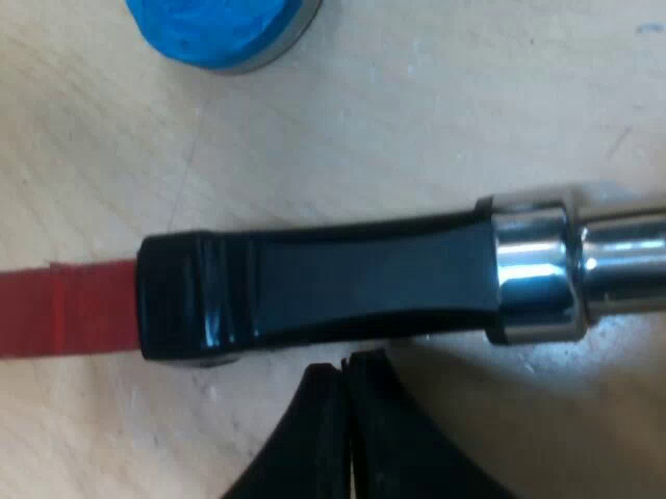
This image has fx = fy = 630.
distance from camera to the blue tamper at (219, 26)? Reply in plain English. It's about 13.7 centimeters away.
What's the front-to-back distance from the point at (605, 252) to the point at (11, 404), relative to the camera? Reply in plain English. I'd say 8.6 centimeters.
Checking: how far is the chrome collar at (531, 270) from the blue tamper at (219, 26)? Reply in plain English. About 8.5 centimeters.
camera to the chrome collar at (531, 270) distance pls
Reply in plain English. Close to 9.8 centimeters.
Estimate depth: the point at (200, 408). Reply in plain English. About 15.4 centimeters from the camera.
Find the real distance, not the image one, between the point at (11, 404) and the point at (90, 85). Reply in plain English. Around 9.3 centimeters, point to point.
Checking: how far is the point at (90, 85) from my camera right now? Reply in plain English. Approximately 17.3 centimeters.
